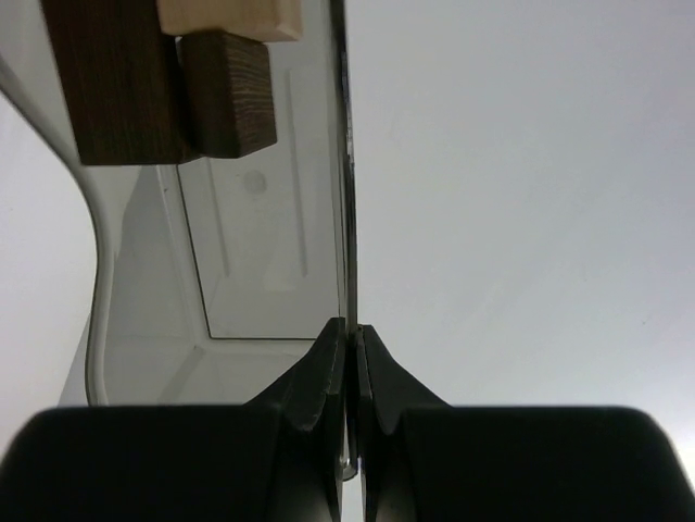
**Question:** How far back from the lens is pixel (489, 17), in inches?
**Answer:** 20.8

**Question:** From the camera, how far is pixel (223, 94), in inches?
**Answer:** 4.7

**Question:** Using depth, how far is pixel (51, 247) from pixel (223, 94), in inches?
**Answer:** 11.5

